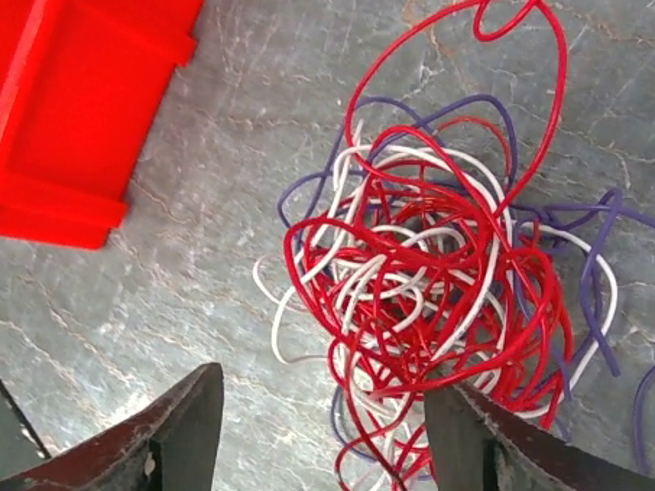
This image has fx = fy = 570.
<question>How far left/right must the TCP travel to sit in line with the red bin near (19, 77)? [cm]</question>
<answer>Just about 12.0 cm left.</answer>
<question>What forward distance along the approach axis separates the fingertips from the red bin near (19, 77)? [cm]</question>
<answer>Something like 13.5 cm.</answer>
